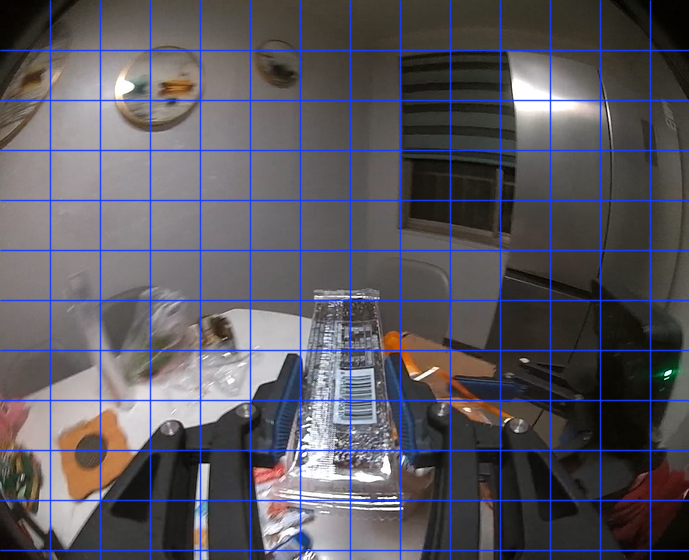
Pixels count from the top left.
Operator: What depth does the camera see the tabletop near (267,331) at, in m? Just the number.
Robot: 0.679
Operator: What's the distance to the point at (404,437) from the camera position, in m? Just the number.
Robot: 0.075
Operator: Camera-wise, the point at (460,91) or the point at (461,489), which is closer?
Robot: point at (461,489)
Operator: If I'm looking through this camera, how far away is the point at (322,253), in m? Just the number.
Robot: 1.668
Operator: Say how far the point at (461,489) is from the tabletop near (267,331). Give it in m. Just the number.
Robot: 0.676
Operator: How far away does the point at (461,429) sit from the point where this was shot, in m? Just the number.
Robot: 0.066
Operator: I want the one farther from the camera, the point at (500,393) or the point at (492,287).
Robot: point at (492,287)
